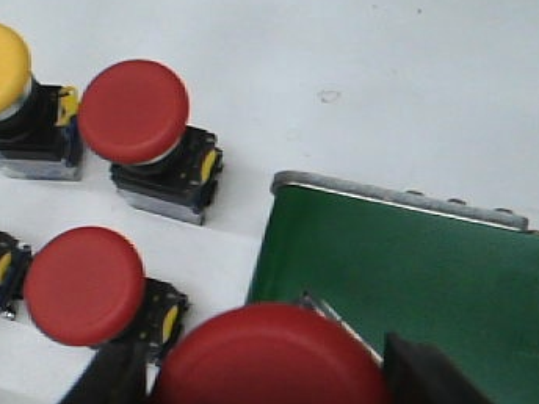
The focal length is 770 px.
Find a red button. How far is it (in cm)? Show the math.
Position in the image: (85, 282)
Opposite edges: (41, 330), (128, 243)
Size in the image = sqrt((128 - 41)**2 + (330 - 243)**2) = 123 px
Physical size ~ 3.7 cm
Distance from the camera = focal length * physical size / size in the image = 770 * 3.7 / 123 = 23.2 cm
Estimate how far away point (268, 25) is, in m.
0.347
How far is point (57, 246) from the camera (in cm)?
24.3
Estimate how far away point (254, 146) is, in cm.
32.8
